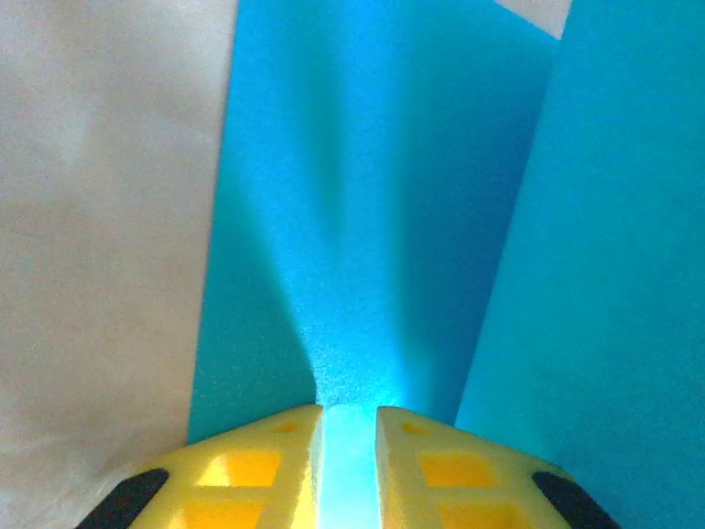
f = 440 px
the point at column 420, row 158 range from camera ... 77mm
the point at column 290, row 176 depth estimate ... 65mm
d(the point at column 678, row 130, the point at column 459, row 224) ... 41mm
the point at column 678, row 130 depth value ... 53mm
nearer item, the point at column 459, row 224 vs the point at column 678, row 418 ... the point at column 678, row 418
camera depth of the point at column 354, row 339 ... 86mm
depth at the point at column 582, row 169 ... 68mm
